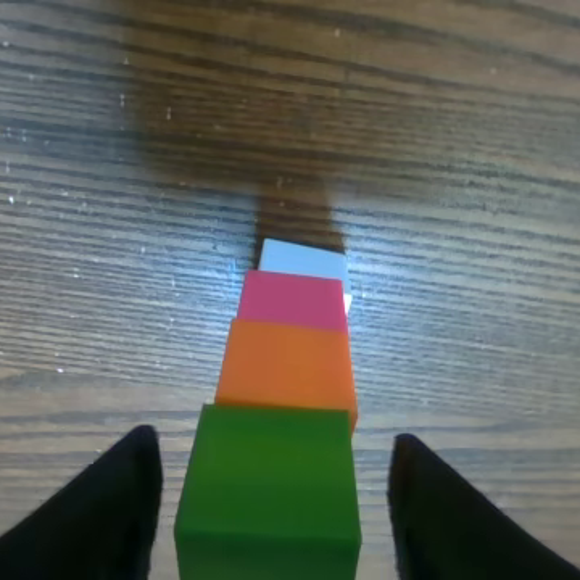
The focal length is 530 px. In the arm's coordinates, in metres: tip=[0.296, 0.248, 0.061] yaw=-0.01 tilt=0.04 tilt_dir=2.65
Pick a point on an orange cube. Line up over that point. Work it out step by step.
Orange cube: at (289, 369)
Going straight down, the gripper lands at: (286, 280)
Gap right in the picture ≈ 0.002 m
Gap up in the picture ≈ 0.014 m (as if seen from straight overhead; perspective puts the point's pixel below the landing spot)
Picture right, in the arm's axes = (cos(yaw), sin(yaw)) = (cos(-0.01), sin(-0.01)) = (1.000, -0.010)
Picture up, in the arm's axes = (-sin(yaw), cos(yaw)) = (0.010, 1.000)
Move = gap right × picture right + gap up × picture up = 0.002 × (1.000, -0.010) + 0.014 × (0.010, 1.000) = (0.002, 0.014) m
Goal = tip + move = (0.296, 0.248) + (0.002, 0.014) = (0.298, 0.262) m
Length of the move = √(0.002² + 0.014²) = 0.014 m
Lined up already (within 0.02 m)? 0.014 < 0.02, so yes
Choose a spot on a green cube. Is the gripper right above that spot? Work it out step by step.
Green cube: at (271, 490)
Going straight down, the gripper lands at: (286, 280)
Gap right in the picture ≈ 0.000 m
Gap up in the picture ≈ 0.012 m (as if seen from straight overhead; perspective puts the point's pixel below the landing spot)
Picture right, in the arm's axes = (cos(yaw), sin(yaw)) = (cos(-0.01), sin(-0.01)) = (1.000, -0.010)
Picture up, in the arm's axes = (-sin(yaw), cos(yaw)) = (0.010, 1.000)
Move = gap right × picture right + gap up × picture up = 0.000 × (1.000, -0.010) + 0.012 × (0.010, 1.000) = (0.000, 0.012) m
Goal = tip + move = (0.296, 0.248) + (0.000, 0.012) = (0.296, 0.260) m
Length of the move = √(0.000² + 0.012²) = 0.012 m
Lined up (within 0.02 m)? 0.012 < 0.02, so yes
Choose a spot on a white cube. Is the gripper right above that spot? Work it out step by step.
White cube: at (305, 260)
Going straight down, the gripper lands at: (286, 280)
Gap right in the picture ≈ 0.006 m
Gap up in the picture ≈ 0.009 m
Picture right, in the arm's axes = (cos(yaw), sin(yaw)) = (cos(-0.01), sin(-0.01)) = (1.000, -0.010)
Picture up, in the arm's axes = (-sin(yaw), cos(yaw)) = (0.010, 1.000)
Move = gap right × picture right + gap up × picture up = 0.006 × (1.000, -0.010) + 0.009 × (0.010, 1.000) = (0.006, 0.009) m
Goal = tip + move = (0.296, 0.248) + (0.006, 0.009) = (0.302, 0.257) m
Length of the move = √(0.006² + 0.009²) = 0.011 m
Lined up (within 0.02 m)? 0.011 < 0.02, so yes
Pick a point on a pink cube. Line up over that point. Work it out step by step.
Pink cube: at (294, 302)
Going straight down, the gripper lands at: (286, 280)
Gap right in the picture ≈ 0.003 m
Gap up in the picture ≈ 0.016 m (as if seen from straight overhead; perspective puts the point's pixel below the landing spot)
Picture right, in the arm's axes = (cos(yaw), sin(yaw)) = (cos(-0.01), sin(-0.01)) = (1.000, -0.010)
Picture up, in the arm's axes = (-sin(yaw), cos(yaw)) = (0.010, 1.000)
Move = gap right × picture right + gap up × picture up = 0.003 × (1.000, -0.010) + 0.016 × (0.010, 1.000) = (0.003, 0.016) m
Goal = tip + move = (0.296, 0.248) + (0.003, 0.016) = (0.299, 0.264) m
Length of the move = √(0.003² + 0.016²) = 0.016 m
Lined up already (within 0.02 m)? 0.016 < 0.02, so yes
